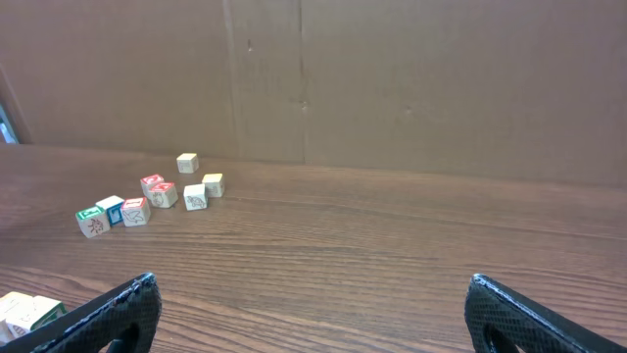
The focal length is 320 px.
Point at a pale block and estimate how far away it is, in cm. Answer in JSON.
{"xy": [135, 209], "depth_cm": 45.4}
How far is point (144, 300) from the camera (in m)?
0.087
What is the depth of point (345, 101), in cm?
58.3
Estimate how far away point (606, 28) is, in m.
0.446
